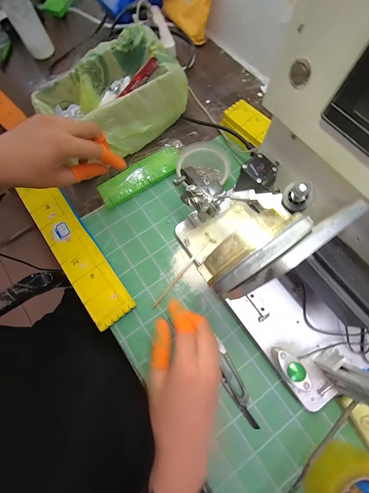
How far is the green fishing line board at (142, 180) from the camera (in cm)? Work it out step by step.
Edge pixels: (101, 198), (178, 154)
Actual size ≈ 18.0 cm
Size in the image = sqrt((178 - 101)^2 + (198 - 154)^2) = 89 px
Focal length ≈ 200 px
Depth = focal length * actual size / size in the image = 200 * 18.0 / 89 = 40.4 cm
